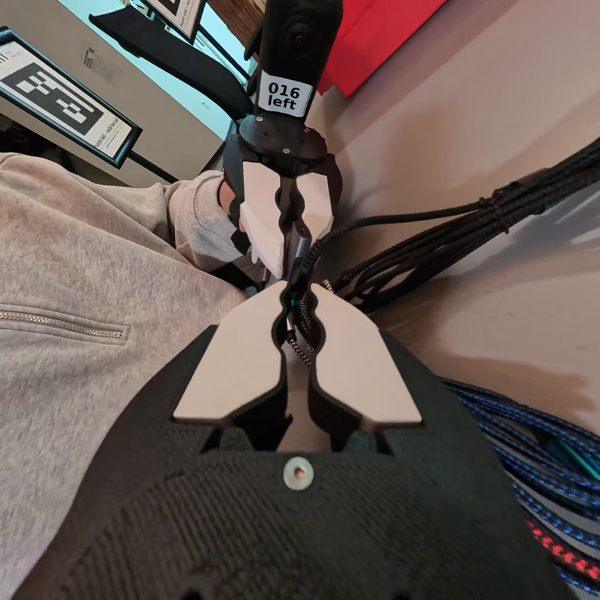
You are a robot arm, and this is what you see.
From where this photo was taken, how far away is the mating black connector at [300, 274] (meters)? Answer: Around 0.139 m.
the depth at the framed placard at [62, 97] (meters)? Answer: Around 0.640 m.
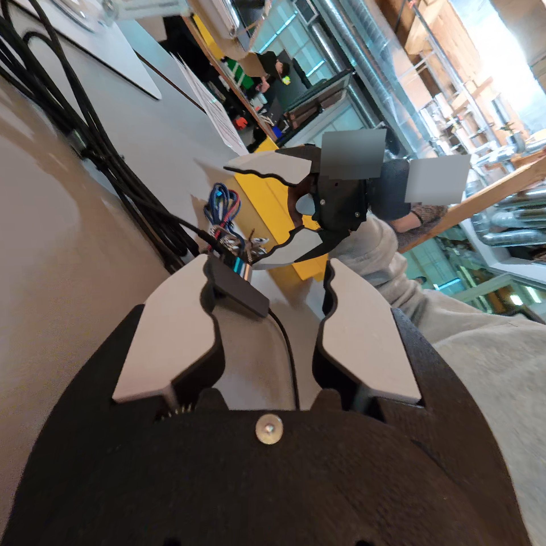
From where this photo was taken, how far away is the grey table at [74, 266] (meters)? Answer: Around 0.126 m.
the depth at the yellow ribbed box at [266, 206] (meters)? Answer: Around 0.472 m.
